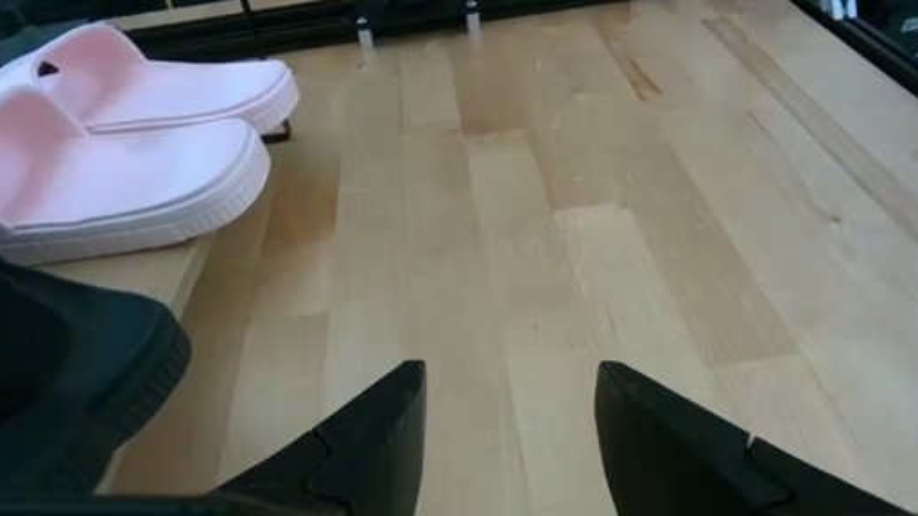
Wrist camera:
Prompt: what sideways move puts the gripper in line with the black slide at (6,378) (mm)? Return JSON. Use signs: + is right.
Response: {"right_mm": -132}

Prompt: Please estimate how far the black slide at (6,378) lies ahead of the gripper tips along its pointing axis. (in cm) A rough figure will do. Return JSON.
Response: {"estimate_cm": 4}

